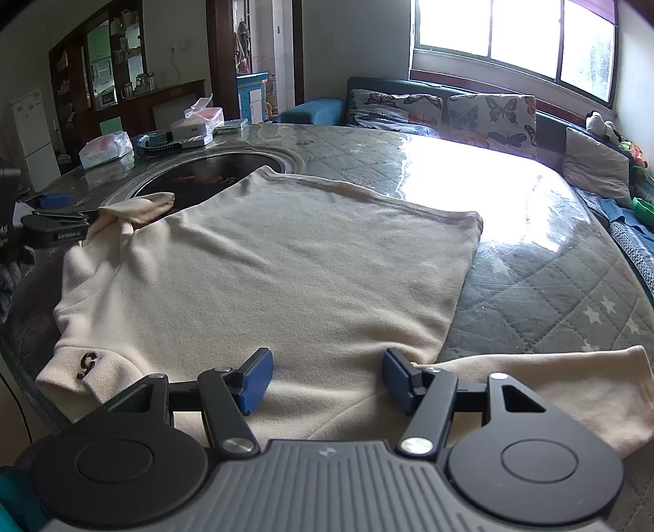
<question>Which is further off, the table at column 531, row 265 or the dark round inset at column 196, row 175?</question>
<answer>It's the dark round inset.</answer>
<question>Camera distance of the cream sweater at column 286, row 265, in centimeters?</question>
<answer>Roughly 23cm.</answer>
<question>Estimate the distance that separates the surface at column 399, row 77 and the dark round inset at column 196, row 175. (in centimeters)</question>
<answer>My estimate is 199cm.</answer>
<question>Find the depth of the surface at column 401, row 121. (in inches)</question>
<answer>The depth is 65in.</answer>
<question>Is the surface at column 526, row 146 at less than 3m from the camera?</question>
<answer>yes</answer>
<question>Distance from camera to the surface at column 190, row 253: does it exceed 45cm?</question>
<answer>no</answer>
